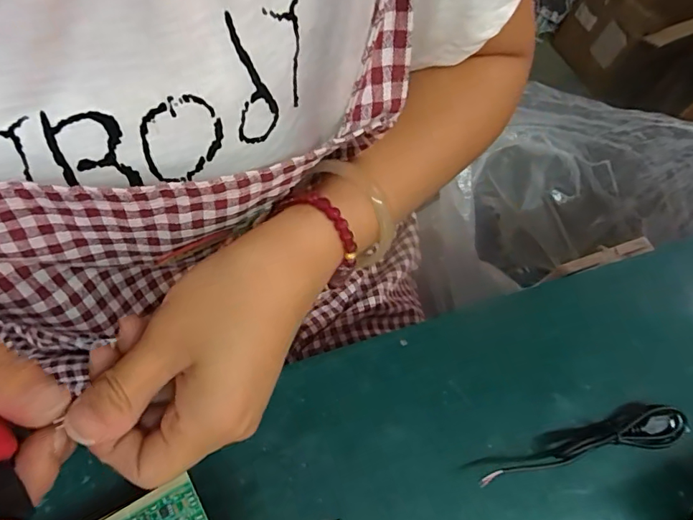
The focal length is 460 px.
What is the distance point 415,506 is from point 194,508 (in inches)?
4.81

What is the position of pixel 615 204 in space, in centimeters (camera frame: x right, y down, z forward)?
(37.5, -7.6, 66.8)

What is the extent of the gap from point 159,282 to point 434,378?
18.0 centimetres

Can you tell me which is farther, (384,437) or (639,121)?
(639,121)

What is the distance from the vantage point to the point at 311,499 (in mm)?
258

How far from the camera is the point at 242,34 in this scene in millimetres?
168

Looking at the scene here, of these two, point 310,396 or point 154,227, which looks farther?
point 310,396

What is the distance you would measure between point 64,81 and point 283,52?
3.18 inches

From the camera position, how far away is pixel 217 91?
0.17 metres

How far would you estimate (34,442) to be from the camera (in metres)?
0.17

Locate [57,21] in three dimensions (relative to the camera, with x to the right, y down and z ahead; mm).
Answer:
(-94, -77, 150)

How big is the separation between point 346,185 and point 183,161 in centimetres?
7.8

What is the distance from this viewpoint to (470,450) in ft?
0.91

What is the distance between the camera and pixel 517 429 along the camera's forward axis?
284 millimetres

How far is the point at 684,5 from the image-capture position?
1319 mm

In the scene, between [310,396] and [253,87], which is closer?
[253,87]

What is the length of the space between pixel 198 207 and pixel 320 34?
0.290 ft

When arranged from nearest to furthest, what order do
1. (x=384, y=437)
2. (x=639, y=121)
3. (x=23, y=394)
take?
1. (x=23, y=394)
2. (x=384, y=437)
3. (x=639, y=121)

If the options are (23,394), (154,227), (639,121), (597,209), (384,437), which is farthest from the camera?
(597,209)

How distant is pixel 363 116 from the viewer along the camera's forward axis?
0.20 meters

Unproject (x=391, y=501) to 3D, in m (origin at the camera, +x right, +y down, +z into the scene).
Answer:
(0.025, 0.138, 0.261)

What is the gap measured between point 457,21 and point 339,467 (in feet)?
0.84

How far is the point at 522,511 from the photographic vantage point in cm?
26.7
